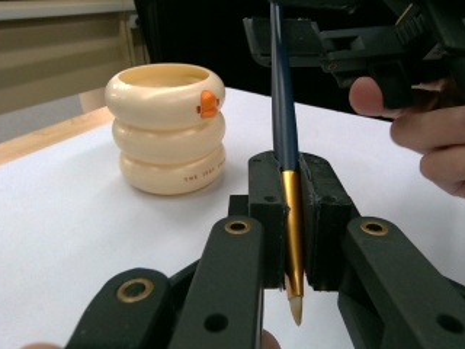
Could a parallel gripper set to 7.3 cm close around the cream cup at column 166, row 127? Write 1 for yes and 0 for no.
0

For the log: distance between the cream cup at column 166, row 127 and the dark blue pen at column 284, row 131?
roughly 16.3 cm

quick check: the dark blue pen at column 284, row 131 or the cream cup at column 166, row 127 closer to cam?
That would be the dark blue pen.

